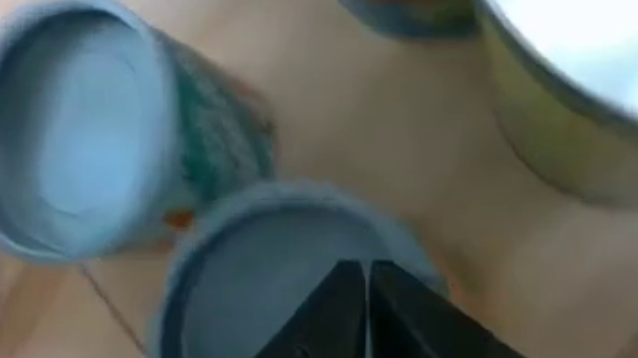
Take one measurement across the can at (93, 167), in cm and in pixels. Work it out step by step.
Real size ≈ 6.5 cm
Endpoints: (33, 258), (177, 42)
Size in pixels = √((177 - 33)² + (258 - 42)²) = 260 px
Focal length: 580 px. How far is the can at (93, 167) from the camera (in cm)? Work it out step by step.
Distance from the camera = focal length × real size / size in pixels = 580 × 6.5 / 260 = 14.5 cm
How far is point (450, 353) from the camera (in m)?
0.069
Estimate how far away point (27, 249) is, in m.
0.146
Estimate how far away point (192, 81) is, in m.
0.151
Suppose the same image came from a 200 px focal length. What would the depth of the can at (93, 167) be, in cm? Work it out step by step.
Distance from the camera = focal length × real size / size in pixels = 200 × 6.5 / 260 = 5.0 cm
